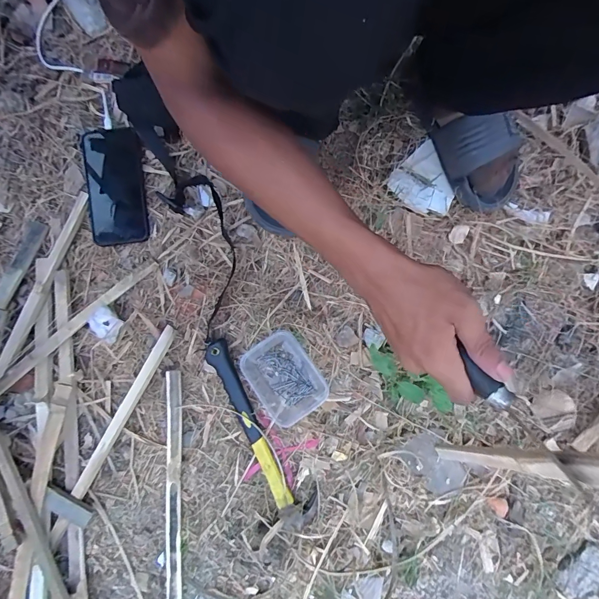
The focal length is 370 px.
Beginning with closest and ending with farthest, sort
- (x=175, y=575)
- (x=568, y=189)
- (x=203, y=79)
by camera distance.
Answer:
(x=203, y=79) < (x=175, y=575) < (x=568, y=189)

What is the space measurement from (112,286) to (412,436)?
47.4cm

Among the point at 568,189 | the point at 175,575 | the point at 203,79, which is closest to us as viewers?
the point at 203,79

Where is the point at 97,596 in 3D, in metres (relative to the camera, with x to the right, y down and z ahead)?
(-0.275, 0.404, 0.506)

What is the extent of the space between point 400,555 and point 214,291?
17.07 inches

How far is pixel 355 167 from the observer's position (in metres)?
0.546

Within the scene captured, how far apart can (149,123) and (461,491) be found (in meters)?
0.677

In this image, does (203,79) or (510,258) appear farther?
(510,258)

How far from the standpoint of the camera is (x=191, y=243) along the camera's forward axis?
55.2 centimetres

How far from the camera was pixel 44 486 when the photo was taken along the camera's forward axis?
48.2cm

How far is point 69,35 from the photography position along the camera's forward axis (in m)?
0.617

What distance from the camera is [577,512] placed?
493 millimetres

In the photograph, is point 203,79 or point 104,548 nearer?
point 203,79

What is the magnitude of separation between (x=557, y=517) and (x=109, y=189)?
0.761 meters

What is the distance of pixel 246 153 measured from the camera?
11.01 inches

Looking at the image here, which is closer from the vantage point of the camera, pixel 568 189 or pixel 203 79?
pixel 203 79

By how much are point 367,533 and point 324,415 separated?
158mm

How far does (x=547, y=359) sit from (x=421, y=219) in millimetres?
261

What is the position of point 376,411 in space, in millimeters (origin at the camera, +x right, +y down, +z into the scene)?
(104, 152, 504)

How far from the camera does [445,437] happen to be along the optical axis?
485 millimetres

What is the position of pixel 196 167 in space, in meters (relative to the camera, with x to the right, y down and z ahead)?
(-0.157, -0.203, 0.568)

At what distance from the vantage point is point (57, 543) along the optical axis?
502 millimetres

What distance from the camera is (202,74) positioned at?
259 millimetres
